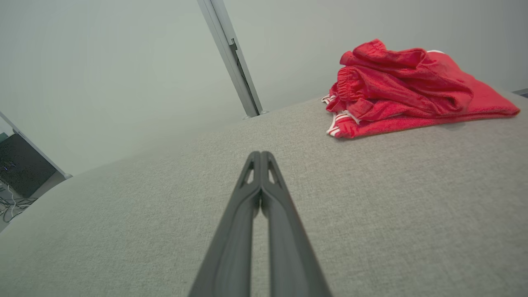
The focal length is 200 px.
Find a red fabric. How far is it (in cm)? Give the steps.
Position in the image: (404, 90)
Edge pixels: (415, 48), (425, 125)
Size in pixels = √((425 - 415)² + (125 - 48)²) = 78 px
Physical size ≈ 9.1 cm
Distance = focal length · physical size / size in pixels = 200 · 9.1 / 78 = 23.3 cm
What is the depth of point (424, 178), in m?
0.192
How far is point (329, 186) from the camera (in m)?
0.219
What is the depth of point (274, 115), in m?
0.425
